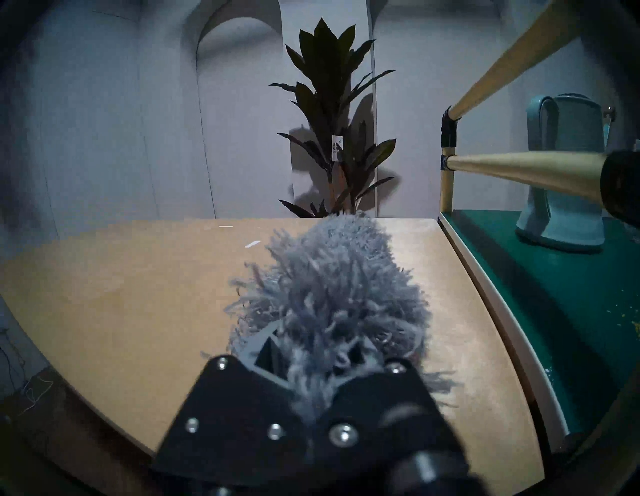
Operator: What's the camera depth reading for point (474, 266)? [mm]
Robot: 268 mm.
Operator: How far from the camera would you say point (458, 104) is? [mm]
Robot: 356 mm.
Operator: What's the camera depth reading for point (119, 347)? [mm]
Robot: 195 mm.
